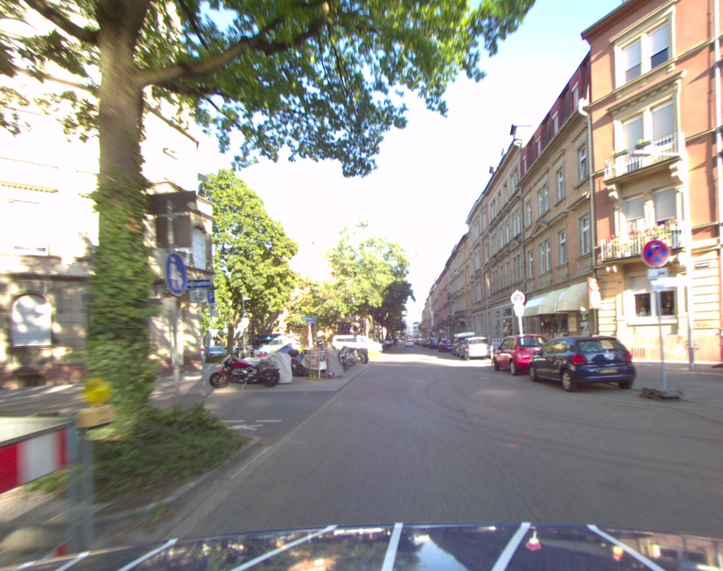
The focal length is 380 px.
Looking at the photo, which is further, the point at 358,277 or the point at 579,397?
the point at 358,277

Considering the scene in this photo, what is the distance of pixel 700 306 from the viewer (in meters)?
13.1

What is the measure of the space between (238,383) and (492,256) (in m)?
30.8

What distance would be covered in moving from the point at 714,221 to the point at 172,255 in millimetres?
17499

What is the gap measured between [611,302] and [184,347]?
20.9 metres

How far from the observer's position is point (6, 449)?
263 centimetres

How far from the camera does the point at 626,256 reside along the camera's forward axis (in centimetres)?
1483

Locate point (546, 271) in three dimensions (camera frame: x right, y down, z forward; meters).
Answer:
(11.88, -0.87, 23.13)

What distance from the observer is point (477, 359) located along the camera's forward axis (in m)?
24.9

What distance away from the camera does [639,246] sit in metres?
14.6

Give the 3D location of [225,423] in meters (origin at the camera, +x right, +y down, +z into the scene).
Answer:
(-2.77, 2.88, 7.79)

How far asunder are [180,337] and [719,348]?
2401cm

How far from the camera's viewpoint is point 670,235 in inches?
540

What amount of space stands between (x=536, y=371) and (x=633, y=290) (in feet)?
26.7

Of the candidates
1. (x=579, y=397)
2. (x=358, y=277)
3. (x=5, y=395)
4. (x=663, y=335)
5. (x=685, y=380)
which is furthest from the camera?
(x=358, y=277)

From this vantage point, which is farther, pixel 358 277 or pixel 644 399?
pixel 358 277

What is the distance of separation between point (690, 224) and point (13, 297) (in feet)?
86.7

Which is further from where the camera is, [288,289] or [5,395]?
[288,289]

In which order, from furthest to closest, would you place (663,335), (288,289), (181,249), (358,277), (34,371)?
1. (358,277)
2. (288,289)
3. (34,371)
4. (663,335)
5. (181,249)

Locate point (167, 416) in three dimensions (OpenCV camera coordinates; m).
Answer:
(-2.34, 1.63, 4.72)

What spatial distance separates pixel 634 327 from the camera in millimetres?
14958

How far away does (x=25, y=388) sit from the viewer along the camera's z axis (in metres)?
15.9

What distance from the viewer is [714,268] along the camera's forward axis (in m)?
12.8
